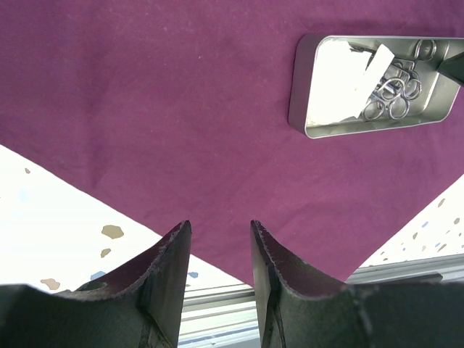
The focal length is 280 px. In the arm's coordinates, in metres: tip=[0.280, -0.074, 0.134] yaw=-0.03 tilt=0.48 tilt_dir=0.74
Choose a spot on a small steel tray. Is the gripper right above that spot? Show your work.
Small steel tray: pixel (431, 108)
Going straight down, the gripper lands at: (177, 140)
Offset right in the picture ≈ 0.309 m
Offset up in the picture ≈ 0.002 m
Picture right, in the arm's axes = (cos(yaw), sin(yaw)) = (cos(-0.03), sin(-0.03)) = (1.000, -0.030)
Picture up, in the arm's axes = (-sin(yaw), cos(yaw)) = (0.030, 1.000)
Move = offset right × picture right + offset up × picture up = 0.309 × (1.000, -0.030) + 0.002 × (0.030, 1.000) = (0.309, -0.007) m
Target = tip + move = (0.280, -0.074) + (0.309, -0.007) = (0.589, -0.081) m
Distance to move = √(0.309² + (-0.007)²) = 0.309 m
Lined up (within 0.02 m)? 0.309 ≥ 0.02, so no
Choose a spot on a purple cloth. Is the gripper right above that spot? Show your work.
Purple cloth: pixel (150, 101)
Going straight down, the gripper lands at: (177, 140)
Offset right in the picture ≈ -0.018 m
Offset up in the picture ≈ 0.035 m
Picture right, in the arm's axes = (cos(yaw), sin(yaw)) = (cos(-0.03), sin(-0.03)) = (1.000, -0.030)
Picture up, in the arm's axes = (-sin(yaw), cos(yaw)) = (0.030, 1.000)
Move = offset right × picture right + offset up × picture up = -0.018 × (1.000, -0.030) + 0.035 × (0.030, 1.000) = (-0.017, 0.036) m
Target = tip + move = (0.280, -0.074) + (-0.017, 0.036) = (0.263, -0.038) m
Distance to move = √((-0.017)² + 0.036²) = 0.040 m
Lined up (within 0.02 m)? 0.040 ≥ 0.02, so no
